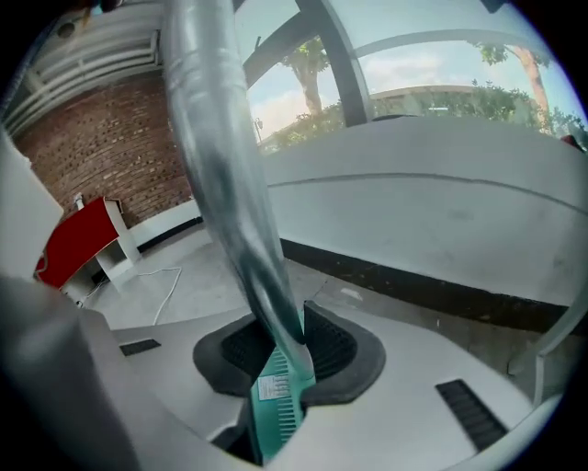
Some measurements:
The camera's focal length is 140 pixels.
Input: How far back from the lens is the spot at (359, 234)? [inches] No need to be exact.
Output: 12
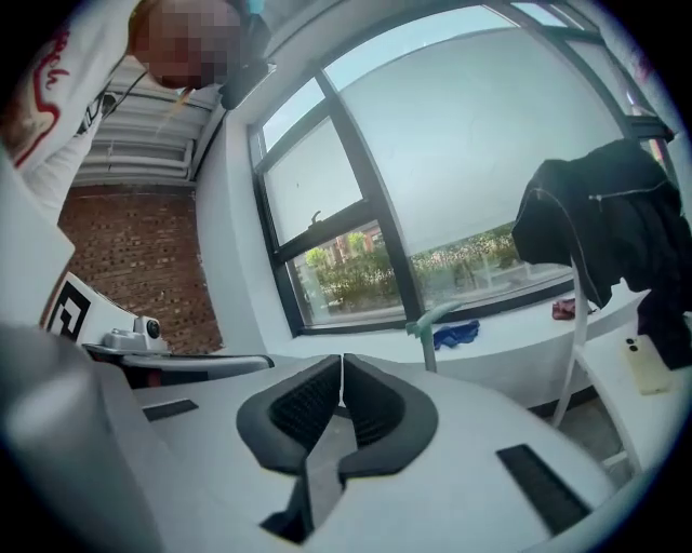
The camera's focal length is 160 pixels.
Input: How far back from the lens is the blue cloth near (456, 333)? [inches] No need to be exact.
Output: 21
